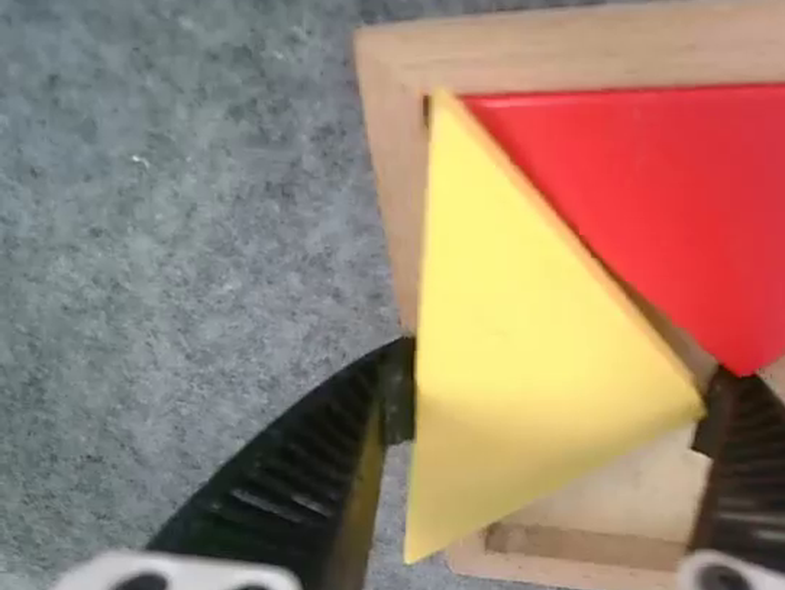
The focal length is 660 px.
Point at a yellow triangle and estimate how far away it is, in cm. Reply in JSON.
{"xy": [507, 361], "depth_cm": 11.5}
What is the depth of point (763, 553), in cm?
7.8
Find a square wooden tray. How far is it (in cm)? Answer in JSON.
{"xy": [388, 128], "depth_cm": 10.5}
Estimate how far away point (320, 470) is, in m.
0.091
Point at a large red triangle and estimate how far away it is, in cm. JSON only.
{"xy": [724, 200], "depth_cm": 10.1}
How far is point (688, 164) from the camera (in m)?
0.100
